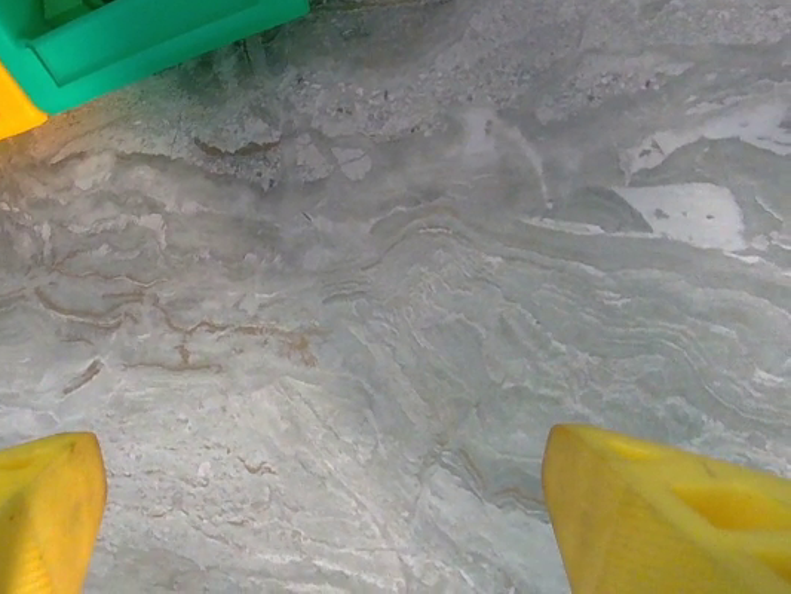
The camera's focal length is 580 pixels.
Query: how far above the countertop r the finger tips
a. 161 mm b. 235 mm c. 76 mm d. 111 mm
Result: d.
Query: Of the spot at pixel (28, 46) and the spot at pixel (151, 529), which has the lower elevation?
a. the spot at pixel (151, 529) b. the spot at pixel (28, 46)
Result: a.
